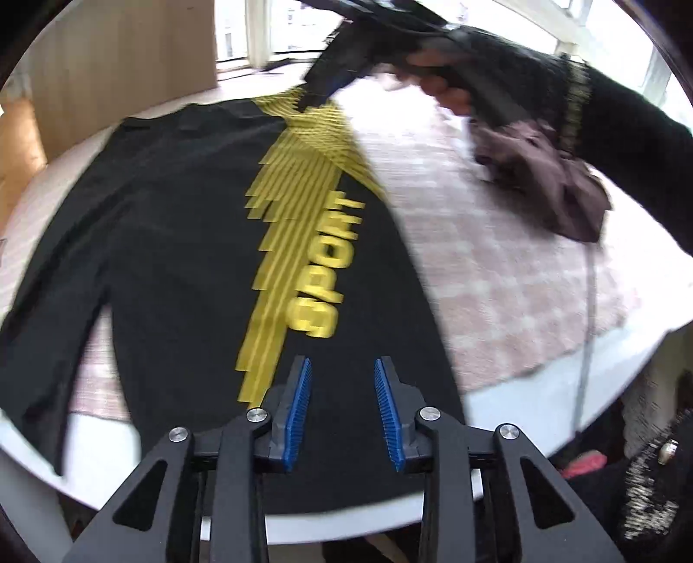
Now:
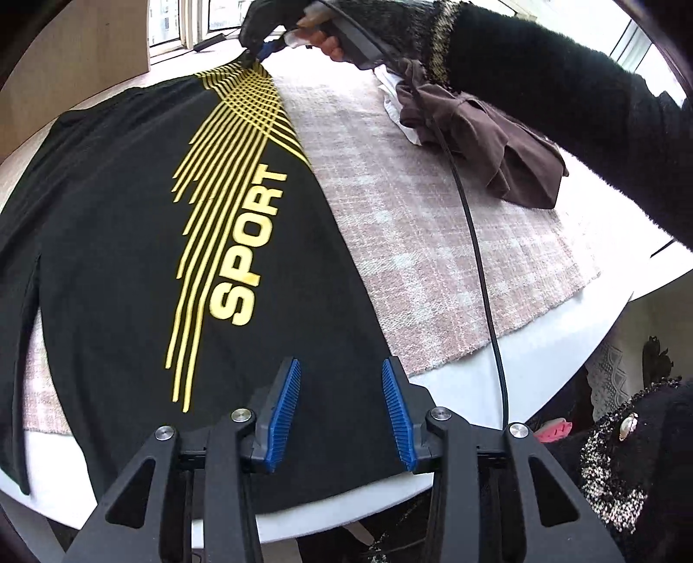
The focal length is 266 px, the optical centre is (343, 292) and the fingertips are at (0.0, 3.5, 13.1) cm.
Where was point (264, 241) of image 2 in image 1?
[347, 263]
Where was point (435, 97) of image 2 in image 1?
[500, 136]
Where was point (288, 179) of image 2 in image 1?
[367, 207]
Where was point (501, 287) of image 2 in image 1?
[556, 314]
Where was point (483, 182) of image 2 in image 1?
[539, 217]
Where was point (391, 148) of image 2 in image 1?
[463, 183]
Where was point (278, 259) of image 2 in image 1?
[361, 280]
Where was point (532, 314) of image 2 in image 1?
[583, 339]
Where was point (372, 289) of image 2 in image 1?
[451, 311]
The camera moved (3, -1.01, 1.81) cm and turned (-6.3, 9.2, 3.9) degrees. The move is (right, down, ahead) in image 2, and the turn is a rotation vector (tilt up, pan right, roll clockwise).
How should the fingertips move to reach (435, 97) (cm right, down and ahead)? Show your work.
Match in image 1: (500, 136)
Lens distortion: too large to triangulate
Depth by eye ≈ 19.3 cm
Right of the camera ≈ 8.8 cm
Down from the camera ≈ -18.7 cm
From the fingertips = (right, down, depth) - fingertips = (8.8, -18.7, 19.3) - (0.0, 3.5, 13.1) = (8.8, -22.2, 6.2) cm
Between the fingers? no
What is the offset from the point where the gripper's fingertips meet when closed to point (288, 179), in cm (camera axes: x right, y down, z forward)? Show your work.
Match in image 1: (367, 207)
Lens distortion: too large to triangulate
Depth by eye ≈ 17.6 cm
Right of the camera ≈ -4.0 cm
Down from the camera ≈ -8.2 cm
From the fingertips = (right, down, depth) - fingertips = (-4.0, -8.2, 17.6) - (0.0, 3.5, 13.1) = (-4.0, -11.7, 4.5) cm
Between the fingers? no
